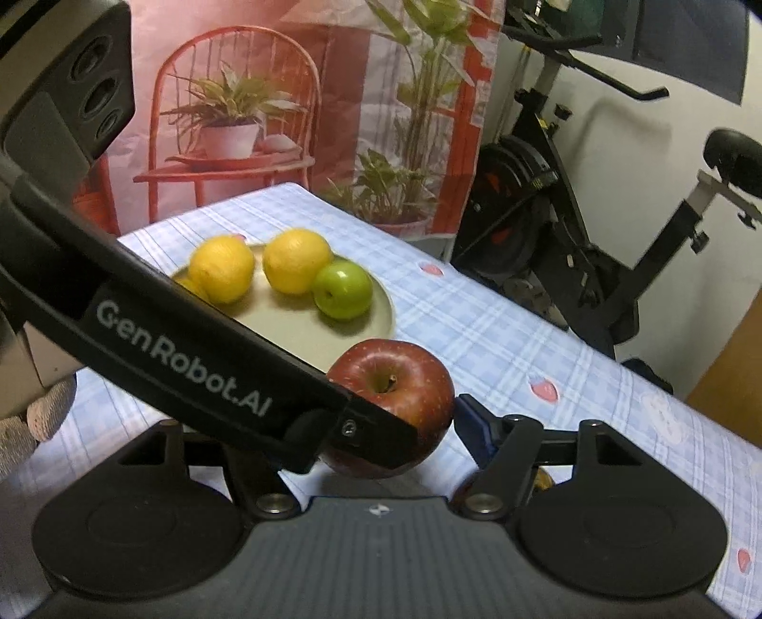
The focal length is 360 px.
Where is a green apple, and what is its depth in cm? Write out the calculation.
Pixel: (343, 291)
Edge pixels: (333, 320), (353, 262)
Apparent size = sqrt((353 - 333)^2 + (320 - 262)^2) = 61 px
Actual size ≈ 4.6 cm
Depth = focal length * actual size / apparent size = 360 * 4.6 / 61 = 27.1 cm
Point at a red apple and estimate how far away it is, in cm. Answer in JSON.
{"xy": [398, 386], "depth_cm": 13.1}
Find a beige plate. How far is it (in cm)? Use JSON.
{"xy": [310, 334], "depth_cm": 26.1}
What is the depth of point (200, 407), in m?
0.060
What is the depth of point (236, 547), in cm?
4.4
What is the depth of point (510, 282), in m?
1.202
